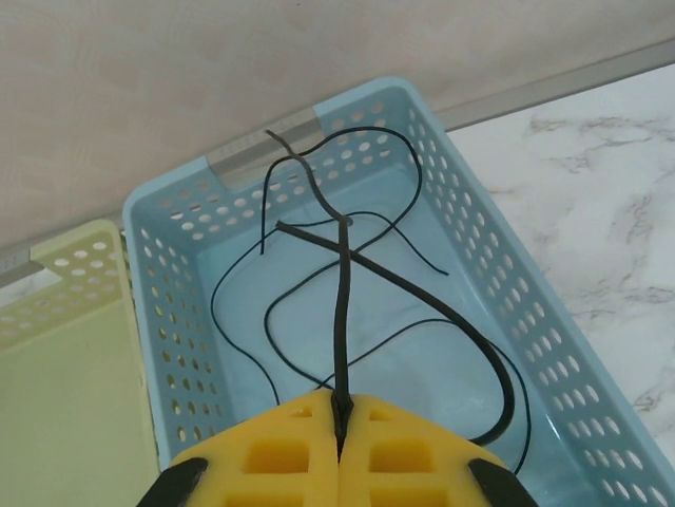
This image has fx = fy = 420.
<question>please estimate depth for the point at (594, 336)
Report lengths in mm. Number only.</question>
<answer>266</answer>
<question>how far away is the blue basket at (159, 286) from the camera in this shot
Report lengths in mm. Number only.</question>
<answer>270</answer>
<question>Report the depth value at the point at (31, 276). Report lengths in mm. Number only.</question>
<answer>302</answer>
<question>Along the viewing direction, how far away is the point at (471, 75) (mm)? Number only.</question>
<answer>351</answer>
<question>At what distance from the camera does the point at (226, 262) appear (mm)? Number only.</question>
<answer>335</answer>
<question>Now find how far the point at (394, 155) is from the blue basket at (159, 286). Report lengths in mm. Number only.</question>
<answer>196</answer>
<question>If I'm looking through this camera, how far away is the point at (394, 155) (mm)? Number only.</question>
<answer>324</answer>
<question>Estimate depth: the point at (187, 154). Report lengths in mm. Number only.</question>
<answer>359</answer>
